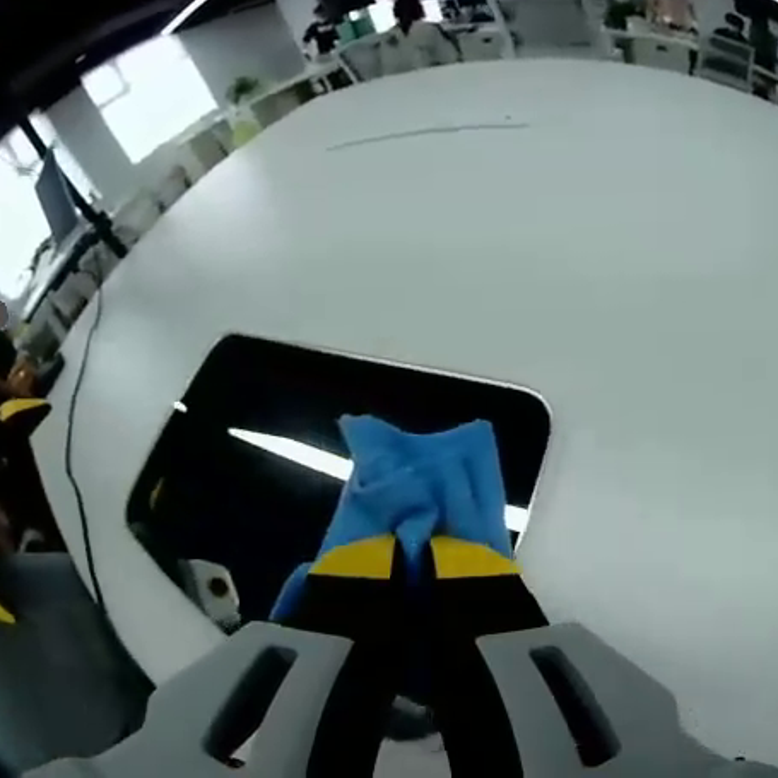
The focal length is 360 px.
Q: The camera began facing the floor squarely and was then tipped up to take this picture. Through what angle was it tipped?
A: Approx. 36 degrees.
